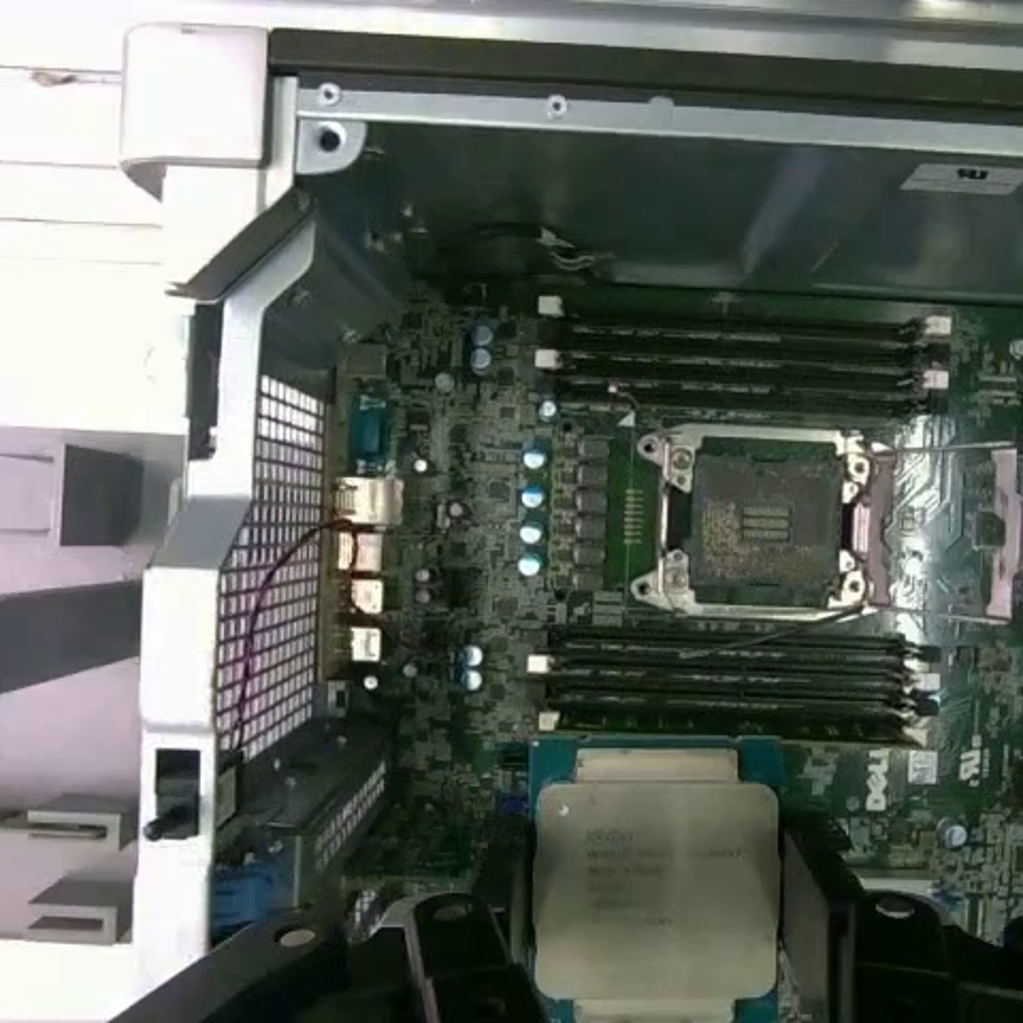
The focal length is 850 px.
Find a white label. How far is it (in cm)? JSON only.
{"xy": [970, 180], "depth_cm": 22.5}
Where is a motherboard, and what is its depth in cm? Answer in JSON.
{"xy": [800, 527], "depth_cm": 33.4}
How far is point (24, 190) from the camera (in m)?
0.346
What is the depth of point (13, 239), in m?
0.346
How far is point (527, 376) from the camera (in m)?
0.335
